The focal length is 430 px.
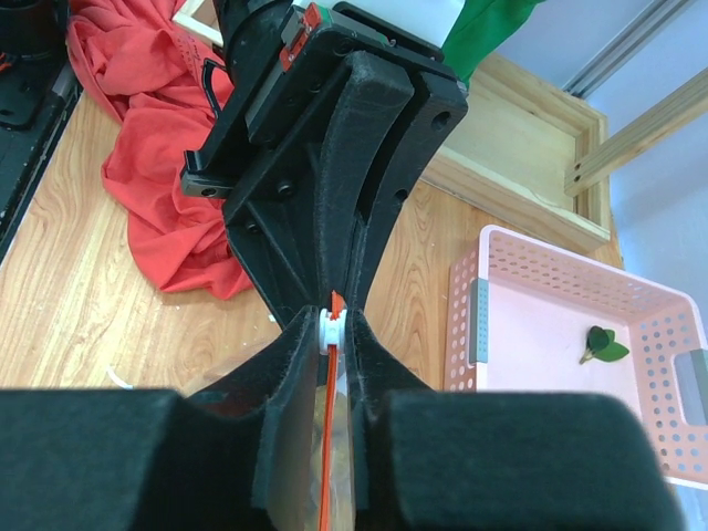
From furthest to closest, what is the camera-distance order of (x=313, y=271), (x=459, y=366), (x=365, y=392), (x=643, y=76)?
(x=643, y=76) > (x=459, y=366) > (x=313, y=271) > (x=365, y=392)

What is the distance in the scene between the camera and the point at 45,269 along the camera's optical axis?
1.162 feet

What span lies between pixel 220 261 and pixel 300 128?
10.39 inches

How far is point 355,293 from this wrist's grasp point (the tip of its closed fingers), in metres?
0.017

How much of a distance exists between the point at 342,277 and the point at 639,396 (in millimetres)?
527

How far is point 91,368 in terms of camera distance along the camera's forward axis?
0.338 meters

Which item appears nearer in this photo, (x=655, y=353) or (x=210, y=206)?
(x=210, y=206)

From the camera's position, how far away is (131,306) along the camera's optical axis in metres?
0.366

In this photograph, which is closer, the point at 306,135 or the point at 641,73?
the point at 306,135

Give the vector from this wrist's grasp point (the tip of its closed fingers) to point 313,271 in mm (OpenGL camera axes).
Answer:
(-8, 16, -14)

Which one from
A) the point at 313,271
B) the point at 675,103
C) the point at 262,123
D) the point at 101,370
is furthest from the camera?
the point at 675,103

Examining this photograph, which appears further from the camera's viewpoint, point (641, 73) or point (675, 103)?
point (641, 73)

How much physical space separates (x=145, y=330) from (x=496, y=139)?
514 mm

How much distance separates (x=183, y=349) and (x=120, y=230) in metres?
0.124

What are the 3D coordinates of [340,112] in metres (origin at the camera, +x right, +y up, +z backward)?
(-0.003, 0.044, -0.125)

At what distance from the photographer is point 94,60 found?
406 mm

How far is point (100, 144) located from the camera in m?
0.413

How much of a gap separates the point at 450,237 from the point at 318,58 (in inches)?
16.55

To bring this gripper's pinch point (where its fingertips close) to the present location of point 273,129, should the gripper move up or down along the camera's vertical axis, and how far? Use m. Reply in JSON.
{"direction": "up", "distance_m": 0.064}

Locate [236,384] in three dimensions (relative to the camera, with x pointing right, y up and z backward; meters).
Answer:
(-0.022, -0.023, -0.082)

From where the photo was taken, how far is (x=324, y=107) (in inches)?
5.26

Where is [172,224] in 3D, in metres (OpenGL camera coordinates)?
(-0.160, 0.035, -0.385)

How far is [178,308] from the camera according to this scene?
0.379 meters

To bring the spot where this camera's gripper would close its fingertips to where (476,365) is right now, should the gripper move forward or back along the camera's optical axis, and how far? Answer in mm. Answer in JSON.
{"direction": "forward", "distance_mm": 218}

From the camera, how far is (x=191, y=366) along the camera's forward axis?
0.364 m

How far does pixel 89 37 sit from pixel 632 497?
0.532m

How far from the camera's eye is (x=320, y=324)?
146 millimetres
